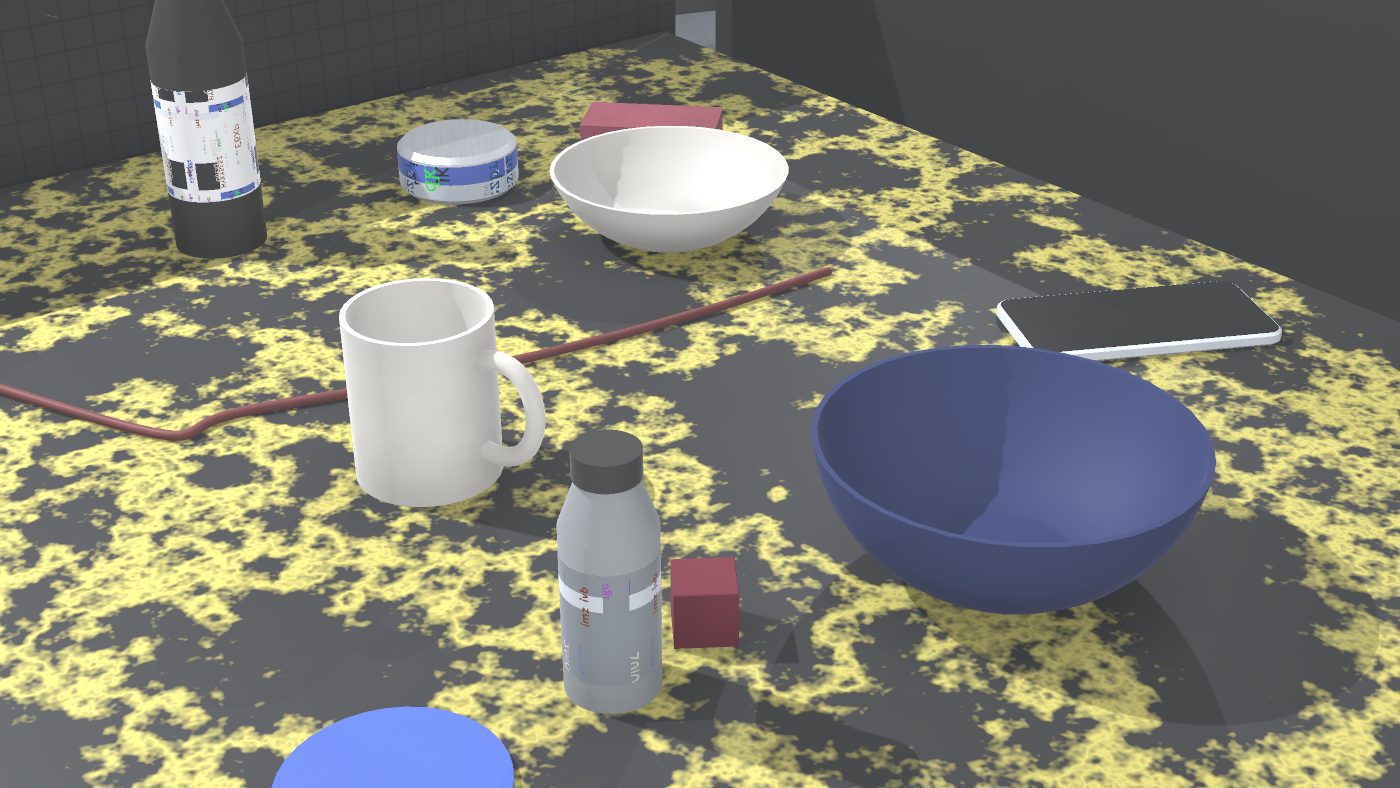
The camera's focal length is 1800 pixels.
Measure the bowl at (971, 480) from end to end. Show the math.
Real size ≈ 17.8 cm
Edge pixels: (822, 480), (1212, 480)
Size in the image = 1212 − 822 = 390 px
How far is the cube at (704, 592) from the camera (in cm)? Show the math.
Real size ≈ 4.0 cm
Edge pixels: (703, 558), (707, 647)
Size in the image = √((707 − 703)² + (647 − 558)²) = 89 px
Depth = focal length × real size ÷ size in the image = 1800 × 4.0 ÷ 89 = 80.9 cm
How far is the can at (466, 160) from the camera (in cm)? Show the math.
Real size ≈ 8.4 cm
Edge pixels: (398, 165), (517, 158)
Size in the image = √((517 − 398)² + (165 − 158)²) = 119 px
Depth = focal length × real size ÷ size in the image = 1800 × 8.4 ÷ 119 = 127.1 cm
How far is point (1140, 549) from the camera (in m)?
0.776
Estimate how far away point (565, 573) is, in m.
0.748
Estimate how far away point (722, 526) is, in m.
0.902
